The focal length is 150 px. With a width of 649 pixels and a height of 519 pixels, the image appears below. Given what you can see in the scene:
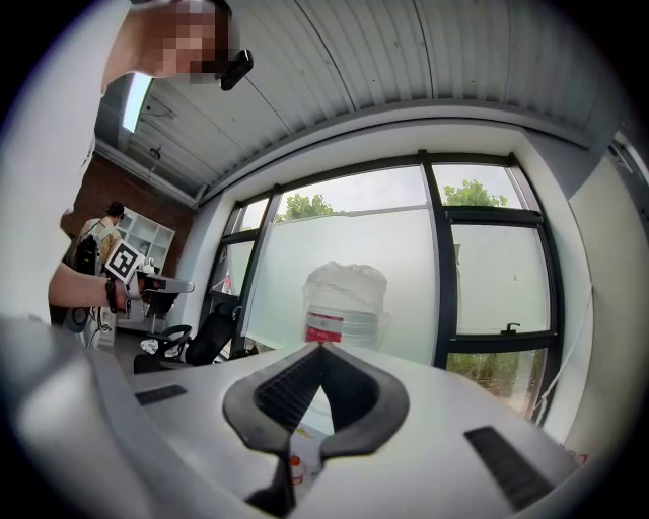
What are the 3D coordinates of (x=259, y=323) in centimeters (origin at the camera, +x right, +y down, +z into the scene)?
(-63.2, 57.3, 133.9)

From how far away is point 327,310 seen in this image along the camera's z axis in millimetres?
423

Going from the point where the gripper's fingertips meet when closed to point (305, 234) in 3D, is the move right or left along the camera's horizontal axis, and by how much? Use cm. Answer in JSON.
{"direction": "left", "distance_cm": 17.8}

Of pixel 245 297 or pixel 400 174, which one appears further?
pixel 245 297

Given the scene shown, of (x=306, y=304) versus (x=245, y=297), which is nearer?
(x=306, y=304)

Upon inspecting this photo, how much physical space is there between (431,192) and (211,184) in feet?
10.42

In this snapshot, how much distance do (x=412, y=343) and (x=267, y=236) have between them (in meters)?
1.64

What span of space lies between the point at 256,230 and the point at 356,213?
116.9 cm

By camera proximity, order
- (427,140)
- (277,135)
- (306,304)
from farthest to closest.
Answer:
1. (277,135)
2. (427,140)
3. (306,304)

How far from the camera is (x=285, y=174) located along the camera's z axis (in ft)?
5.30

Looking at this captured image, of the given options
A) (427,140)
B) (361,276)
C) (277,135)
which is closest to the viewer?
(361,276)

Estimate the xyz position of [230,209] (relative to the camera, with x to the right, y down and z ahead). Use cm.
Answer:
(-148.1, -85.0, 210.0)

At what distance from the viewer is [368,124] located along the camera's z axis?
1.03m

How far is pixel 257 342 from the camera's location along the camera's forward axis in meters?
1.29

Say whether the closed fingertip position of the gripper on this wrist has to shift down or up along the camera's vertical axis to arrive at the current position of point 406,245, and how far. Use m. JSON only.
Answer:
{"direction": "up", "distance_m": 0.177}

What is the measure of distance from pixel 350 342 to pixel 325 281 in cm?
18.2

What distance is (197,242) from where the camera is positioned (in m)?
1.86

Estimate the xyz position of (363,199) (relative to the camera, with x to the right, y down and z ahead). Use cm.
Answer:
(33.4, -56.8, 127.0)

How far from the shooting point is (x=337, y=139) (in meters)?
1.18

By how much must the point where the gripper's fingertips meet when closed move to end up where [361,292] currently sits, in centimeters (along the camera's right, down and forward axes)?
(10.5, 2.5, 30.1)

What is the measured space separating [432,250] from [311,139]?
1.46 meters

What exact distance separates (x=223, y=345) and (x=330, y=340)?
3.587ft

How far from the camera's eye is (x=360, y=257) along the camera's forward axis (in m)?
1.11

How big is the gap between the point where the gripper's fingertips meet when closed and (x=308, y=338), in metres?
0.38

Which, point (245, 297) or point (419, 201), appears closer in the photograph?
point (419, 201)

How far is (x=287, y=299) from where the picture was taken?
128.1 cm

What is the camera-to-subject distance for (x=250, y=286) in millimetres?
1472
